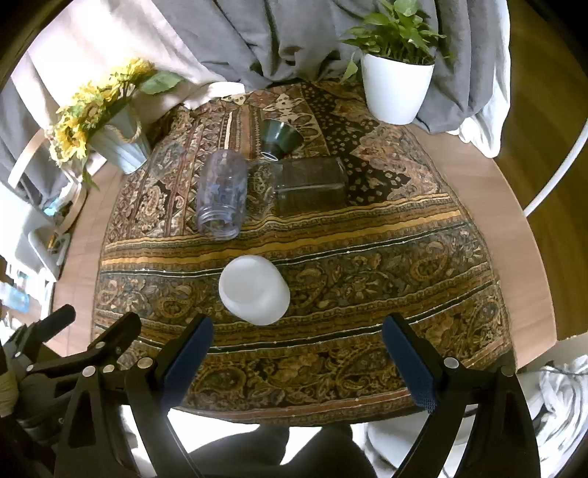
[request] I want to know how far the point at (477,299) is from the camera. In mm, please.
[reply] Looks like 213 mm.
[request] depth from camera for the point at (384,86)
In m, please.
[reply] Depth: 0.306 m.
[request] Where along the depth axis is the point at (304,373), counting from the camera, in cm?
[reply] It's roughly 21.2 cm from the lens.
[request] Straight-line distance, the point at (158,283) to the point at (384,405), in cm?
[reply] Estimated: 32.9 cm.
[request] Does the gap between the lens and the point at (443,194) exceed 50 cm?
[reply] No.
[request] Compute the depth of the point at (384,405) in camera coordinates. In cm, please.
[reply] I'd say 18.3 cm.
